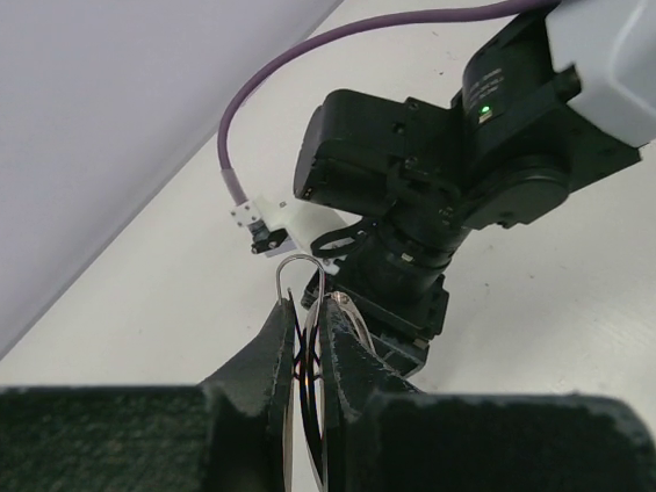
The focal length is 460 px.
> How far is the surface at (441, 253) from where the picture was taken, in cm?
29.2 cm
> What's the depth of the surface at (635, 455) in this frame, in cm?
3.3 cm
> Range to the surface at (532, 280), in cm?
44.8 cm
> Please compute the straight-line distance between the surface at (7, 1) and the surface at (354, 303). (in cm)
53.0 cm
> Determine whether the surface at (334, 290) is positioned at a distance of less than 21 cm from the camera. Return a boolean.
False
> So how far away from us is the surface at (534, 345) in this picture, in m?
0.422 m
